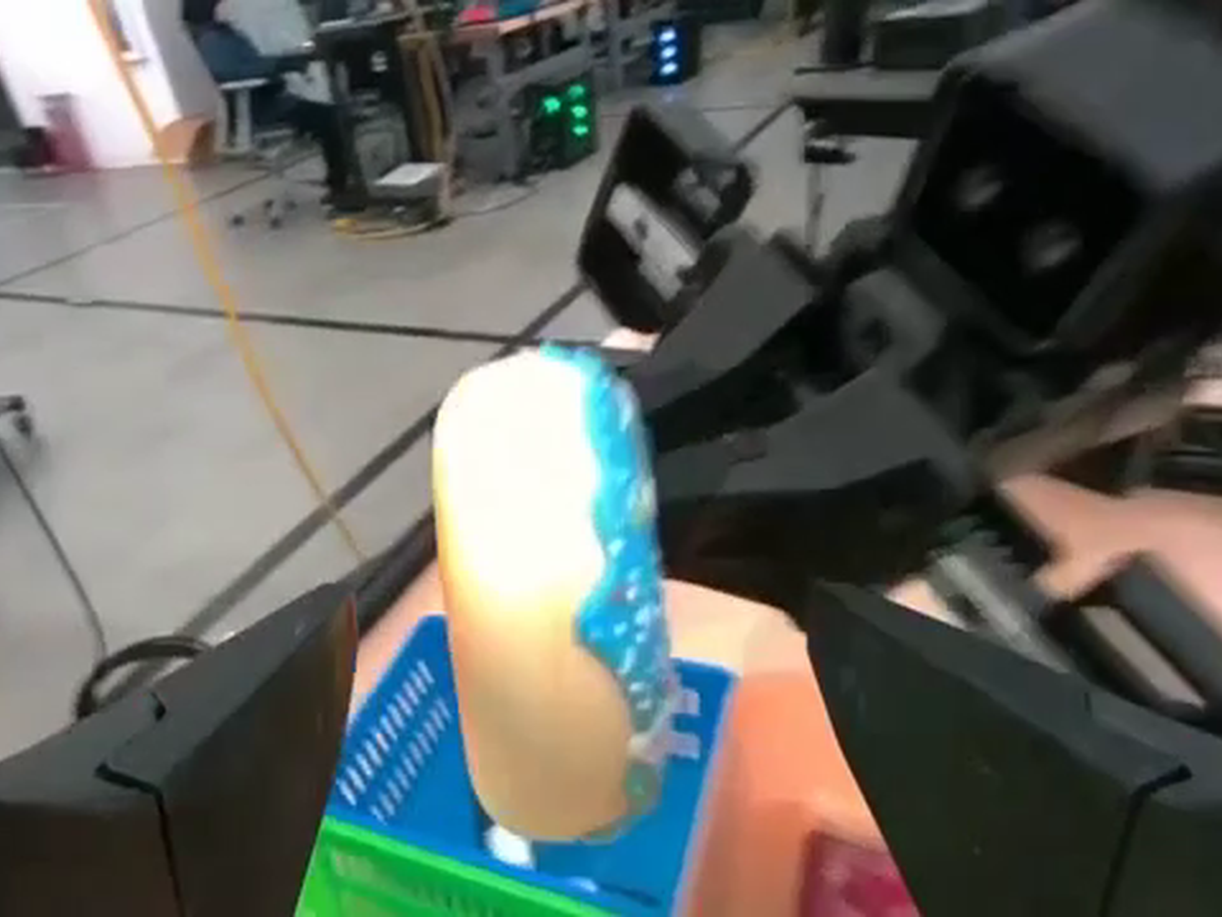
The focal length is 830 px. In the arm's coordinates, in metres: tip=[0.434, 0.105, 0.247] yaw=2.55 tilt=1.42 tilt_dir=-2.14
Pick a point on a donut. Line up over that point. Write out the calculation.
Donut: pixel (551, 625)
Going straight down, the gripper lands at: (582, 610)
Error right in the image ≈ -0.004 m
Error up in the image ≈ -0.008 m
Image right, in the arm's axes = (cos(yaw), sin(yaw)) = (cos(2.55), sin(2.55)) = (-0.830, 0.558)
Image up, in the arm's axes = (-sin(yaw), cos(yaw)) = (-0.558, -0.830)
Move = error right × image right + error up × image up = -0.004 × (-0.830, 0.558) + (-0.008) × (-0.558, -0.830) = (0.008, 0.004) m
Goal = tip + move = (0.434, 0.105) + (0.008, 0.004) = (0.442, 0.109) m
Distance to move = √(0.008² + 0.004²) = 0.009 m
Lined up already (within 0.02 m)? 0.009 < 0.02, so yes
